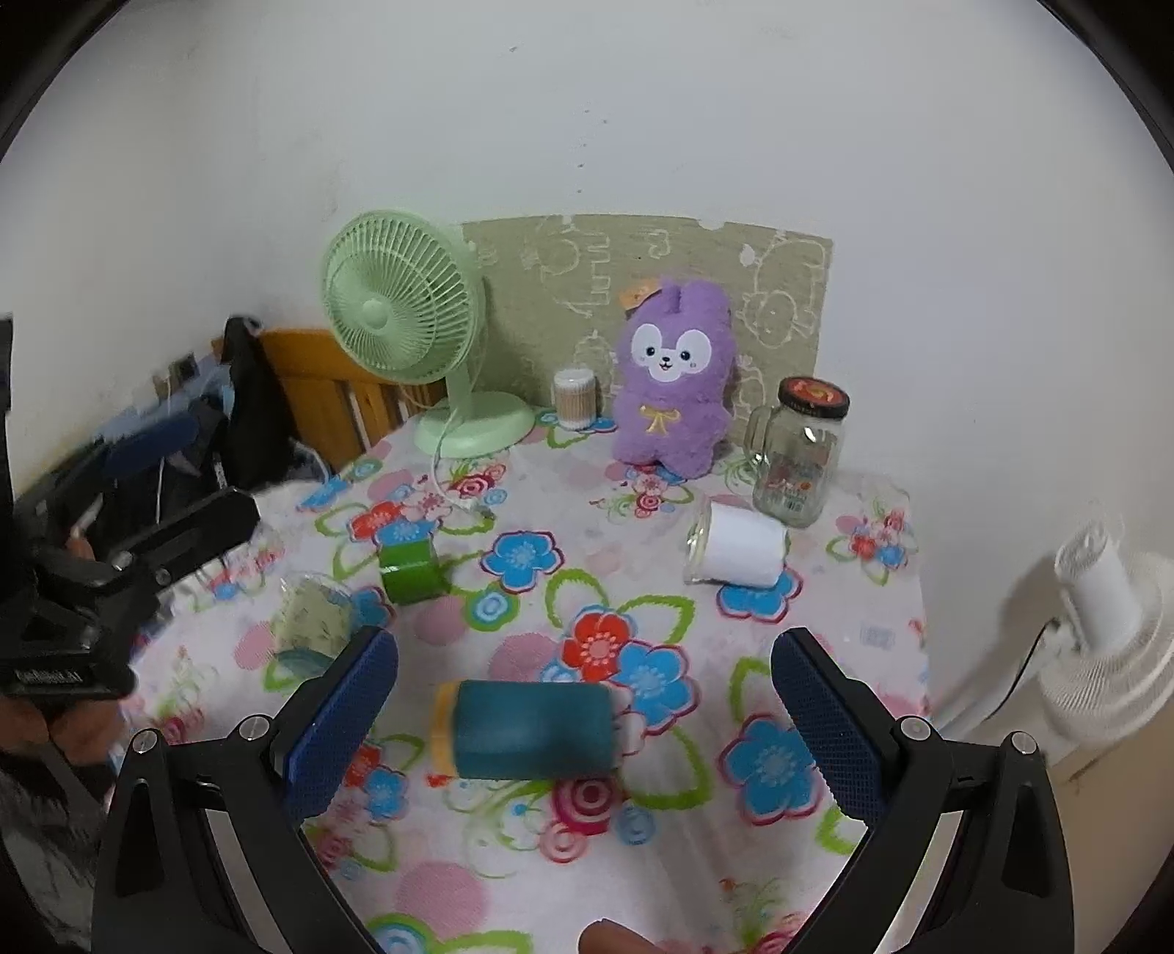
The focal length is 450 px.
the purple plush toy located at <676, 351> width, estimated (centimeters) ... 12
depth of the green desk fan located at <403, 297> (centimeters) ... 41
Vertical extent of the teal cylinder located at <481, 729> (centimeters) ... 6
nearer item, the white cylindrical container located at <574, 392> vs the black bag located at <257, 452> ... white cylindrical container
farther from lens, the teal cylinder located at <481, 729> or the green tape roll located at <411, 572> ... green tape roll
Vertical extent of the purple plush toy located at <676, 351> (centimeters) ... 19
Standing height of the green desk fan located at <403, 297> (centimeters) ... 31
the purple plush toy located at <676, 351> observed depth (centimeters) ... 46
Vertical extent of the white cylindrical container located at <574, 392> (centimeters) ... 7
